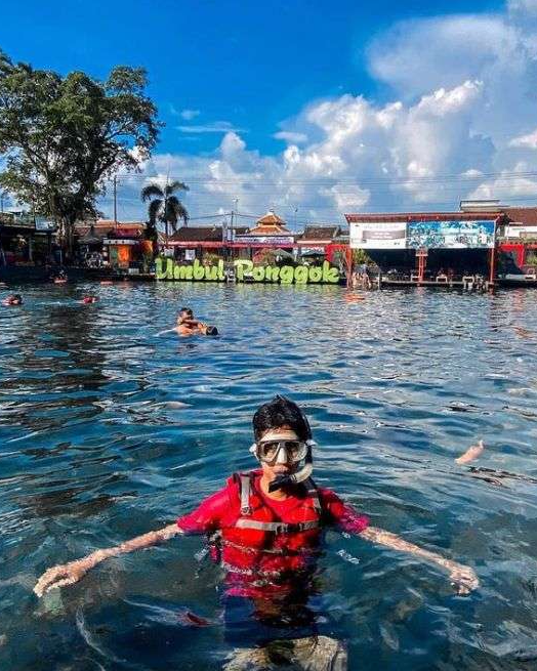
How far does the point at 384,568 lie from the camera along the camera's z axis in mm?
4268

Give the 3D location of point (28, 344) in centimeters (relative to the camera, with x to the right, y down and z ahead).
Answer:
(-558, 21, 1495)

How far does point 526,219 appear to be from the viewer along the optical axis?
242 feet

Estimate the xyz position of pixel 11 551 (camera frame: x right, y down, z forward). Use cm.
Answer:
(-185, 157, 466)

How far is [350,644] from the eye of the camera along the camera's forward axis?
3435 mm

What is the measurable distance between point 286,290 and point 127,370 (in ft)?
116

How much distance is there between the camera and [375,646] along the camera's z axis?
11.2ft

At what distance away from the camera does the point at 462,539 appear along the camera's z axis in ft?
15.3

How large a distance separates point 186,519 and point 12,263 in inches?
2075

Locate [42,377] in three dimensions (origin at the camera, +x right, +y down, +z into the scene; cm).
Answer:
(-391, 73, 1112)

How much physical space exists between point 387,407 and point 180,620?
5.87 metres

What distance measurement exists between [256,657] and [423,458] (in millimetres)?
3843

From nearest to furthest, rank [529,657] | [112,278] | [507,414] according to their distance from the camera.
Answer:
[529,657] < [507,414] < [112,278]

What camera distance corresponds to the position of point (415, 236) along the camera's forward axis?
5079 centimetres

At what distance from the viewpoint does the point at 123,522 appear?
5149mm

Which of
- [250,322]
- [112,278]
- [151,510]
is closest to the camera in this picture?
[151,510]

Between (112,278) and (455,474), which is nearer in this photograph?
(455,474)

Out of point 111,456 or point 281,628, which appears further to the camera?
point 111,456

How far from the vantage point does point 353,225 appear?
172 ft

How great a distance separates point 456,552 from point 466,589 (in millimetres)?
1150

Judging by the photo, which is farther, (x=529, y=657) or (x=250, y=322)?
(x=250, y=322)

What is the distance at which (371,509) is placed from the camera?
536 cm

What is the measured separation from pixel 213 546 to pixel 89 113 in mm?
46289
